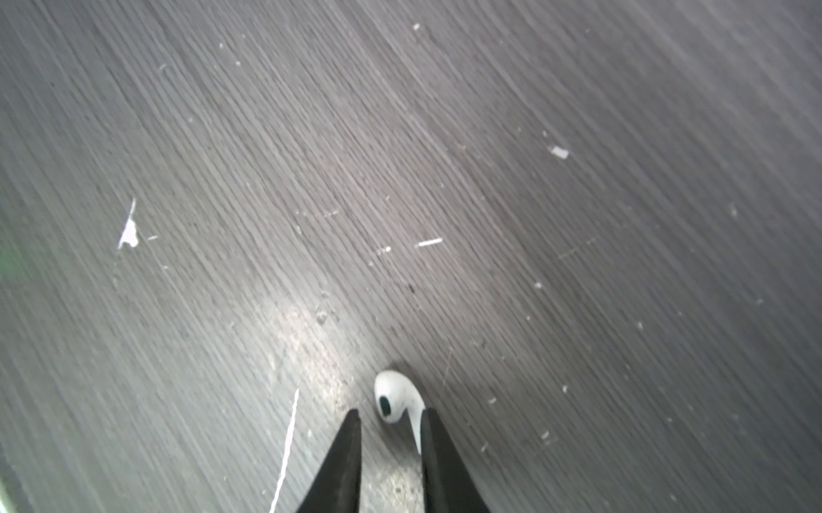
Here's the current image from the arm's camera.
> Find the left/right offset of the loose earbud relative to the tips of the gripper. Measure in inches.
0.1 to the right
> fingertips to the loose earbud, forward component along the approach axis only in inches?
0.5
